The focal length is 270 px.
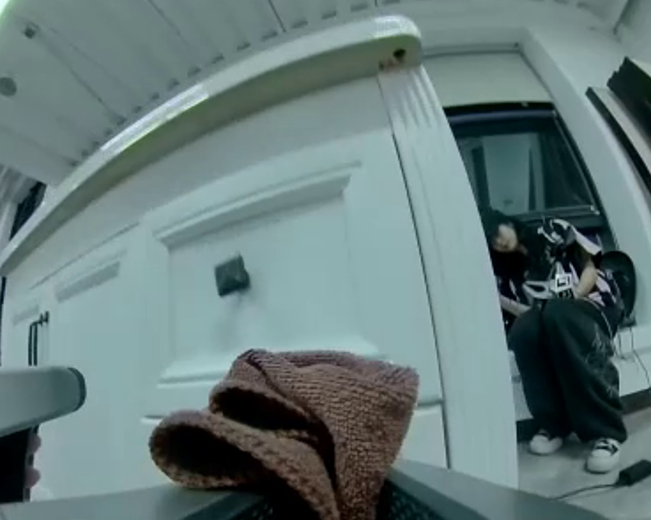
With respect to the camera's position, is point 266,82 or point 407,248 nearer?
point 407,248

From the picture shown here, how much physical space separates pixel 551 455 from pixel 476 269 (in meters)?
0.99

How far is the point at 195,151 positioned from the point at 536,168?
6.183ft

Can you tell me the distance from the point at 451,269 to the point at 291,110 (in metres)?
0.23

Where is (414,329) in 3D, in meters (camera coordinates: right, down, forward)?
(0.063, 0.048, 0.177)

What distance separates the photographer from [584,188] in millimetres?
1246

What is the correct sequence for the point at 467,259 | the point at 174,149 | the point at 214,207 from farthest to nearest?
1. the point at 174,149
2. the point at 214,207
3. the point at 467,259

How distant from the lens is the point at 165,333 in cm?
24.2

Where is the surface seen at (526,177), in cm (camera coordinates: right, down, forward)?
(120.9, -56.8, 141.8)

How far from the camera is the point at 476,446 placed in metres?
0.14

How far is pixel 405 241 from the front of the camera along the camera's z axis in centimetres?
19.9

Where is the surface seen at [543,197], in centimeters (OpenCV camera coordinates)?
(128.7, -44.5, 134.4)

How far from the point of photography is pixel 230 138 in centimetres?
29.9

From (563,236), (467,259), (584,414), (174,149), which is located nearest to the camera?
(467,259)

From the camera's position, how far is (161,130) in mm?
306

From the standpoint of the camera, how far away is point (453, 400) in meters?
0.15

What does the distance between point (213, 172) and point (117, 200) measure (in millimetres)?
183

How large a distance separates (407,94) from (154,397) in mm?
389

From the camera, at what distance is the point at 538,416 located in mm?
681

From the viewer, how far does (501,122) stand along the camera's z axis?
1.56 meters

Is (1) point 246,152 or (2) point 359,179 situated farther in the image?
(1) point 246,152

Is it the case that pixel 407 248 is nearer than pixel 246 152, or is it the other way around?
pixel 407 248

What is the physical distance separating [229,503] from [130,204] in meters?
0.39
